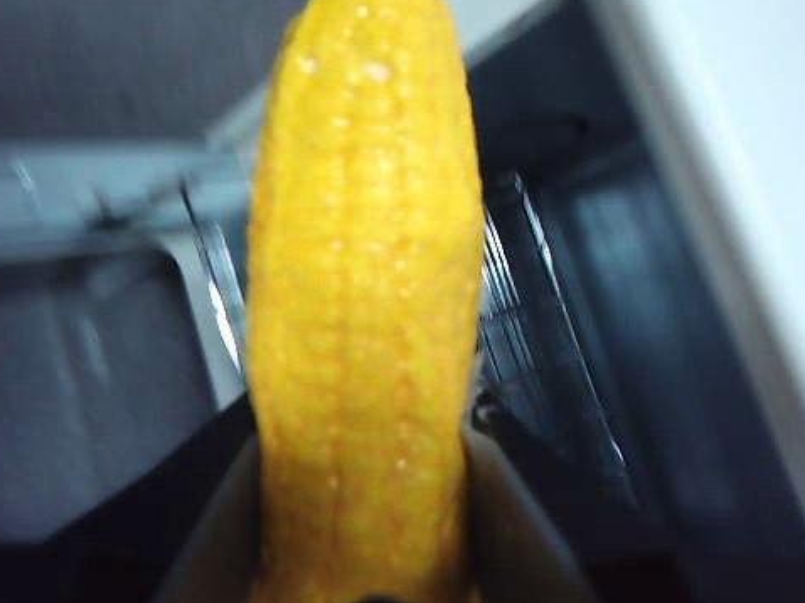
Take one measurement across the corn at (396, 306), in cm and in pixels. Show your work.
Real span ≈ 3.2 cm
Opposite edges: (246, 306), (479, 306)
Span in the image = 479 - 246 = 233 px
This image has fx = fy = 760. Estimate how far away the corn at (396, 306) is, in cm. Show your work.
Depth = focal length × real span / span in the image = 760 × 3.2 / 233 = 10.4 cm
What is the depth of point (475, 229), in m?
0.10
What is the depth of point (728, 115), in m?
0.16
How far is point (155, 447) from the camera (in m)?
0.27
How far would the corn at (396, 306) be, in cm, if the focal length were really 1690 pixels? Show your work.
Depth = focal length × real span / span in the image = 1690 × 3.2 / 233 = 23.2 cm
